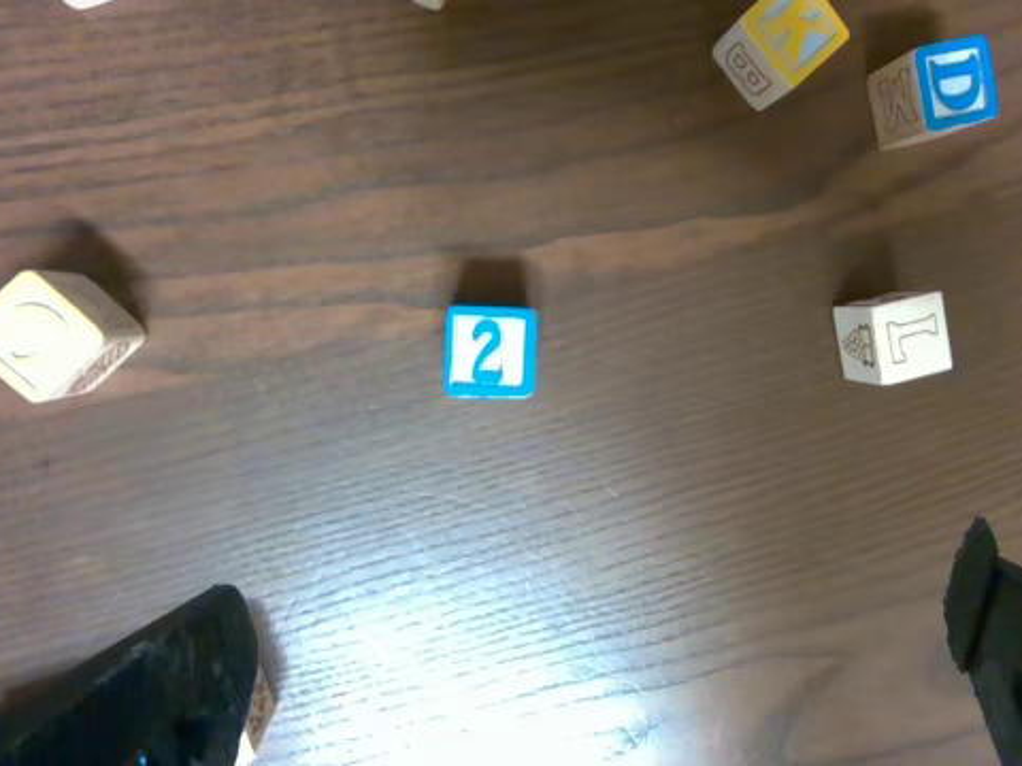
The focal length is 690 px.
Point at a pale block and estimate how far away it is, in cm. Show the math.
Pixel: (52, 332)
Edge pixels: (6, 380), (99, 287)
Size in the image = sqrt((99 - 6)^2 + (380 - 287)^2) = 132 px
True size: about 3.9 cm
Depth = focal length * true size / size in the image = 690 * 3.9 / 132 = 20.4 cm
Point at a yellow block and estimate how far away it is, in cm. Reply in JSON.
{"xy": [790, 39], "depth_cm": 23.6}
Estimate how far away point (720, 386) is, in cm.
27.6
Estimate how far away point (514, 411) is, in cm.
26.3
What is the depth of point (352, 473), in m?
0.26
